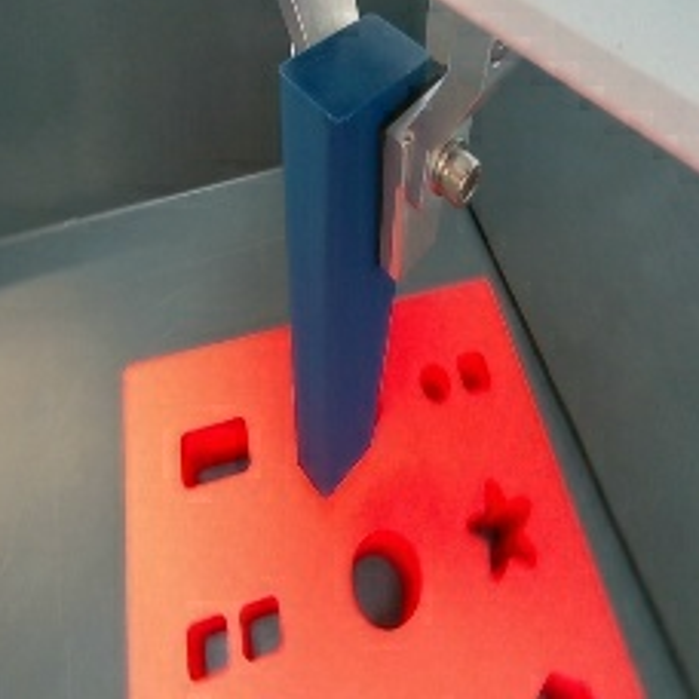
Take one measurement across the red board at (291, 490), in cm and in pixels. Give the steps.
Actual size: about 23.4 cm
Edge pixels: (127, 490), (565, 490)
Size in the image = 565 - 127 = 438 px
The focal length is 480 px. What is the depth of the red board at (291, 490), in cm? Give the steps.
Distance from the camera = focal length * actual size / size in the image = 480 * 23.4 / 438 = 25.6 cm
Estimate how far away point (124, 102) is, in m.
0.340
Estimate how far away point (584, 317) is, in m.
0.333
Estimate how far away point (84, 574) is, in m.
0.270
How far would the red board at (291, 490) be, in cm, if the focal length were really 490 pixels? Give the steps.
Distance from the camera = focal length * actual size / size in the image = 490 * 23.4 / 438 = 26.2 cm
